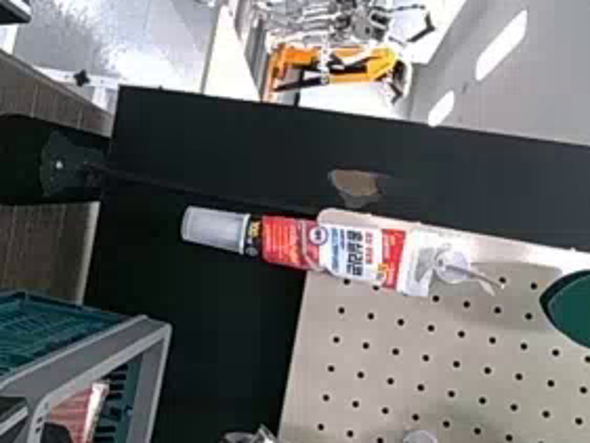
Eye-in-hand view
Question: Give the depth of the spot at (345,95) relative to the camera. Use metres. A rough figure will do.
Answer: 4.2 m

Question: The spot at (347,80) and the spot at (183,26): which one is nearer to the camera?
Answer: the spot at (183,26)

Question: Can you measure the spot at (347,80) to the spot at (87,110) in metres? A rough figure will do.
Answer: 3.8 m

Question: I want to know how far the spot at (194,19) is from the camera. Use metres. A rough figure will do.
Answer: 2.4 m

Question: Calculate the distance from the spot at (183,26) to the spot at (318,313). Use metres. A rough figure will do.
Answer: 2.2 m

